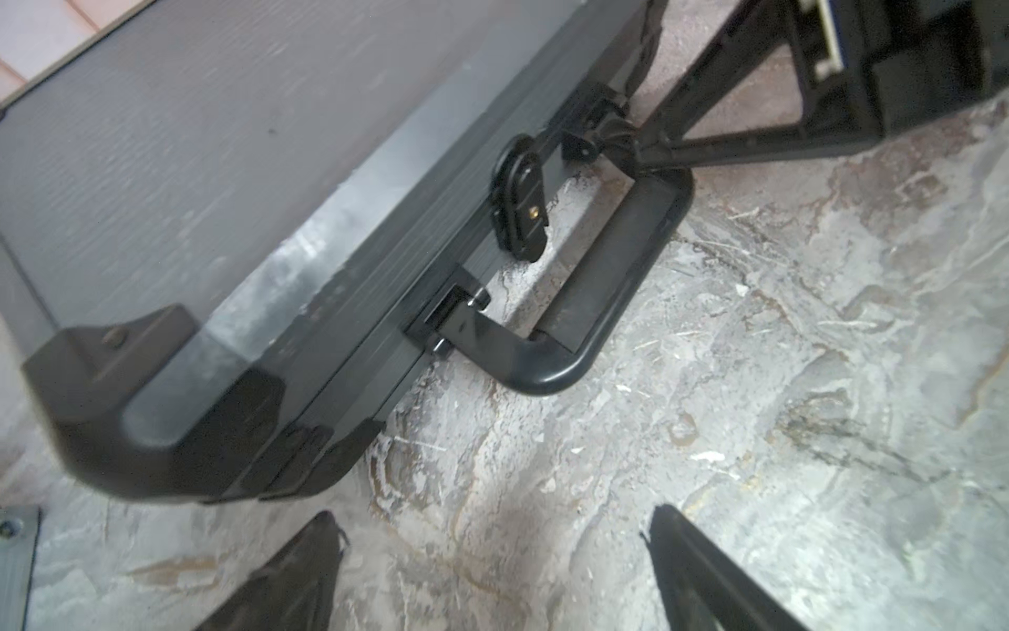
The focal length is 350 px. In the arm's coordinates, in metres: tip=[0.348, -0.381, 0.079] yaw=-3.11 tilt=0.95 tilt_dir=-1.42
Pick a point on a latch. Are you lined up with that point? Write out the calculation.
Latch: at (518, 208)
Spot straight below the gripper: (520, 519)
Offset right in the picture ≈ 0.008 m
Offset up in the picture ≈ 0.114 m
Picture right, in the arm's axes = (cos(yaw), sin(yaw)) = (cos(-3.11), sin(-3.11)) = (-1.000, -0.032)
Picture up, in the arm's axes = (-sin(yaw), cos(yaw)) = (0.032, -1.000)
Move = offset right · picture right + offset up · picture up = 0.008 · (-1.000, -0.032) + 0.114 · (0.032, -1.000) = (-0.004, -0.114) m
New position = tip + move = (0.348, -0.381) + (-0.004, -0.114) = (0.344, -0.495) m
Length of the move = √((-0.004)² + (-0.114)²) = 0.114 m
Lined up (within 0.02 m)? 0.114 ≥ 0.02, so no
